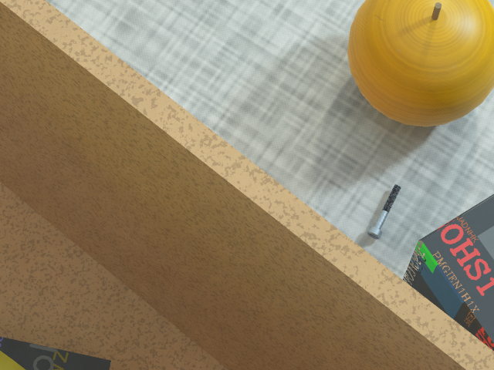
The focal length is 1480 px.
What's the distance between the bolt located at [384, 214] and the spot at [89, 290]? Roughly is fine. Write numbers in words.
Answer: twelve centimetres
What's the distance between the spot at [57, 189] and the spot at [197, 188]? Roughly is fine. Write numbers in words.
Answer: fourteen centimetres
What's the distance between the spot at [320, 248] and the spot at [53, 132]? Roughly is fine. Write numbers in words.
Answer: thirteen centimetres
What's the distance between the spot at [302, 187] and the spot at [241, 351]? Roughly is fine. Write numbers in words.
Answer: ten centimetres
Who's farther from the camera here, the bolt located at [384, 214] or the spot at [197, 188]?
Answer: the bolt located at [384, 214]
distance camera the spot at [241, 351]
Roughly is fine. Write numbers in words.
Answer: fifty-two centimetres
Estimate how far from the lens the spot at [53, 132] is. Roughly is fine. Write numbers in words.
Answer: forty-five centimetres
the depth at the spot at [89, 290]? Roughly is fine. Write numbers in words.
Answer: fifty-eight centimetres
